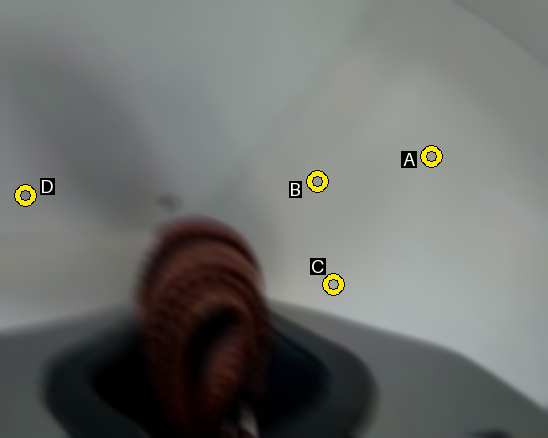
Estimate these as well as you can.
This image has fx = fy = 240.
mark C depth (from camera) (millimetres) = 176
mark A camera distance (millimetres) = 149
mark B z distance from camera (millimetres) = 175
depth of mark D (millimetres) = 68
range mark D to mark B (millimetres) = 177
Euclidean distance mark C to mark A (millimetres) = 110
